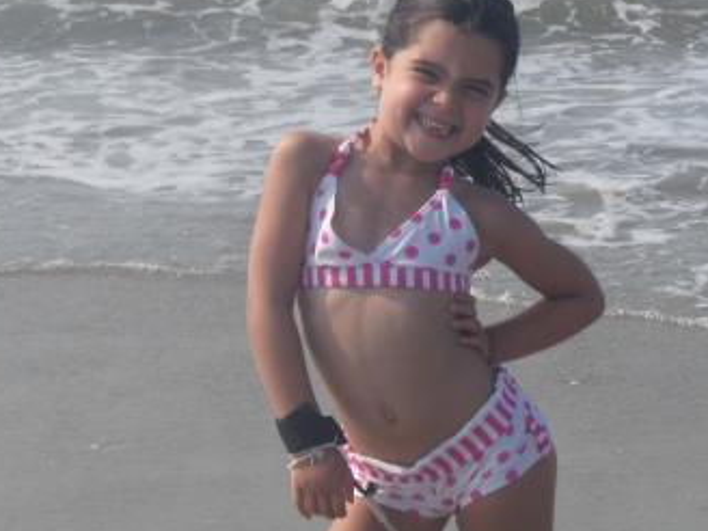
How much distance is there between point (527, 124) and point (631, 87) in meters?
0.72

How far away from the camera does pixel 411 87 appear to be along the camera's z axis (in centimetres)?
281

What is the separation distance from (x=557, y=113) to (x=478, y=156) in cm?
458

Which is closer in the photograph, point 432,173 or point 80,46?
point 432,173

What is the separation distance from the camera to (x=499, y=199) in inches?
115

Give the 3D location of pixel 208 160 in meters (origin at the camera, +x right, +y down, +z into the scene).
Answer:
(-0.49, -0.35, 6.82)

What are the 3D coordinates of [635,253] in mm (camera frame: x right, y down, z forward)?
(817, -34, 5883)

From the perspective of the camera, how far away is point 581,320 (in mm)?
2940

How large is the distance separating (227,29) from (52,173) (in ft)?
7.86

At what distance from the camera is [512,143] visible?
2956mm

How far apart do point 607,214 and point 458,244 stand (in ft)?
11.3

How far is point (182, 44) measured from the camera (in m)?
8.65

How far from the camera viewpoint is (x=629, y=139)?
703 cm

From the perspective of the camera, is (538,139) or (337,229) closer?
(337,229)

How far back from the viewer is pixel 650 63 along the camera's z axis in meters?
8.26

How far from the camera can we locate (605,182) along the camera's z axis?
652cm

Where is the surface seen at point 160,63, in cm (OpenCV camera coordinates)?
(-79, -83, 833)

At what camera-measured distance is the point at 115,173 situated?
6652 mm

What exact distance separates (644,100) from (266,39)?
187cm

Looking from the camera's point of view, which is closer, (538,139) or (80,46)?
(538,139)

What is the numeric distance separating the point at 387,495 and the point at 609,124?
14.9 feet

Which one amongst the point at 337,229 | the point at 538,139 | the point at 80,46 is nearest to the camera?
the point at 337,229

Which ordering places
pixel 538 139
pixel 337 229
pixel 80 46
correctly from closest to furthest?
1. pixel 337 229
2. pixel 538 139
3. pixel 80 46
